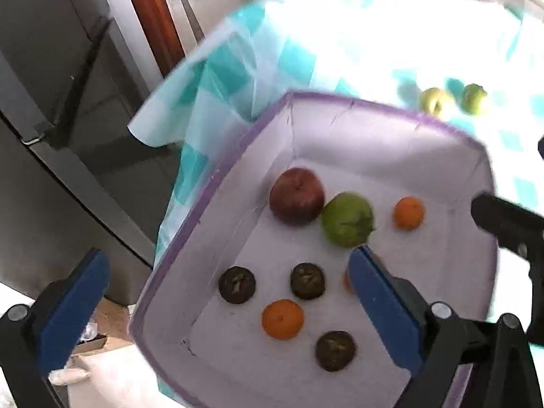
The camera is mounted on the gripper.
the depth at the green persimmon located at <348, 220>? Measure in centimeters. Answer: 27.2 cm
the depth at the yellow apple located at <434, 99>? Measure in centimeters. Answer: 36.3 cm
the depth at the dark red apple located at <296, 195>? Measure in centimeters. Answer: 30.1 cm
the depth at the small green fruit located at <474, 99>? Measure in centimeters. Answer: 35.9 cm
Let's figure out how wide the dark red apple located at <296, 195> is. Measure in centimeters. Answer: 6.0 cm
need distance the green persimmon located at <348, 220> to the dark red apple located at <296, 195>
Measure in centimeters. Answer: 6.0 cm
